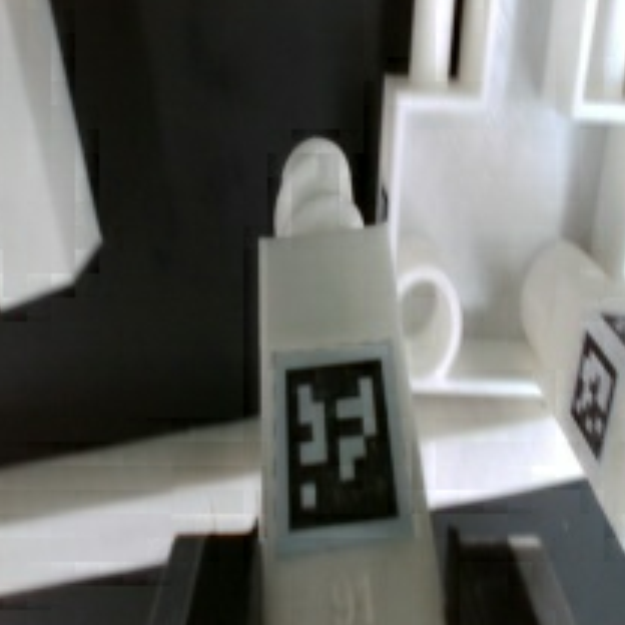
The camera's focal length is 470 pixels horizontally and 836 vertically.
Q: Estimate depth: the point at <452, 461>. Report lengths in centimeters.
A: About 21.1 centimeters from the camera.
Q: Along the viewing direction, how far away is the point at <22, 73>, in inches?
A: I'd say 6.9 inches.
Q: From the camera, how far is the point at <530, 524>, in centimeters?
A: The depth is 25.6 centimeters.
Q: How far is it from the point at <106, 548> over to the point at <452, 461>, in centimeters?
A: The distance is about 15.7 centimeters.
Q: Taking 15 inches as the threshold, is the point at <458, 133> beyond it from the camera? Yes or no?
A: no
